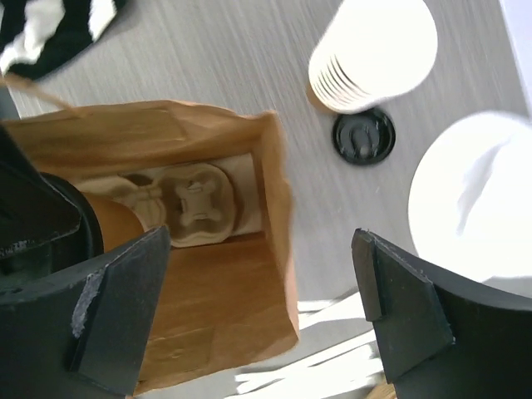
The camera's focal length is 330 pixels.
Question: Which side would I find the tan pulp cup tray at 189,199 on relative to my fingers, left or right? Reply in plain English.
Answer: With respect to the fingers, the tan pulp cup tray at 189,199 is located on the left.

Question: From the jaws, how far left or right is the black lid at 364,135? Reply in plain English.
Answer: For the fingers to line up with the black lid at 364,135, the hand should shift 0.141 metres to the right.

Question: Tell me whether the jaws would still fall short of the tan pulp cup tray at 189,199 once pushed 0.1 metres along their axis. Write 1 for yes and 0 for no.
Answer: 1

